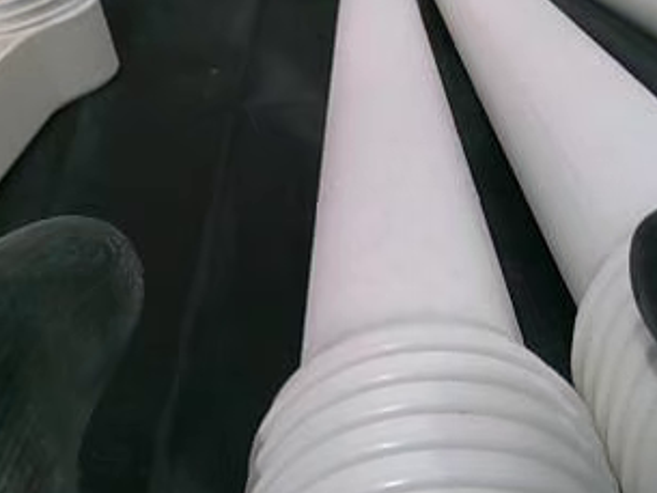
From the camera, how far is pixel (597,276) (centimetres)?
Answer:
12.4 centimetres.
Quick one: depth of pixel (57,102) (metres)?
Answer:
0.365 metres.
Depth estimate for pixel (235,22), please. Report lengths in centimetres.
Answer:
40.9 centimetres.
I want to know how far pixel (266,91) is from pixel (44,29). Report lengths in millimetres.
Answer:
109 millimetres.
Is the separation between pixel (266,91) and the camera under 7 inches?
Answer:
Nope.
